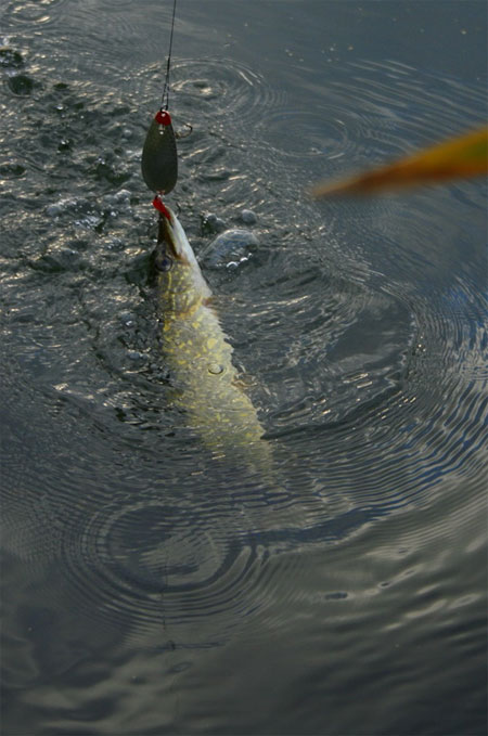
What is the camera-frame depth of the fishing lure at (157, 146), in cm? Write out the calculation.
Edge pixels: (160, 109), (160, 195)
Physical size across the view ≈ 38.6 cm
Size in pixels = 195 − 109 = 86 px
Focal length ≈ 750 px
Distance = focal length × physical size / size in pixels = 750 × 38.6 / 86 = 336.6 cm
